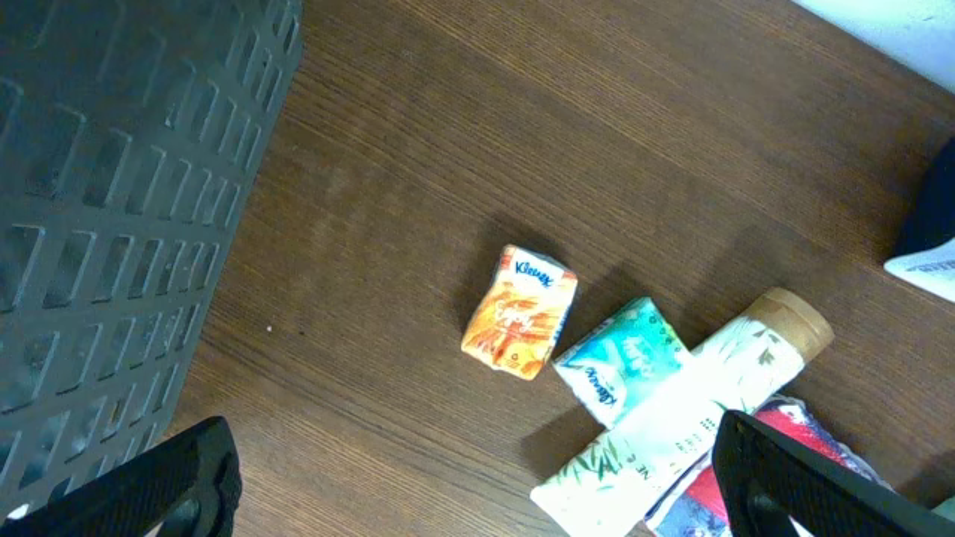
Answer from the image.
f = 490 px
how far left-right is the orange tissue pack seen at 515,325 relative to the hand
[centimetres] Reply in plain English.
=> The lateral offset of the orange tissue pack seen at 515,325 from the gripper fingertips is 2.3 cm to the right.
If the gripper moves 37 cm in the direction it points, is it still short of the orange tissue pack seen at 515,325, or not?
=> No.
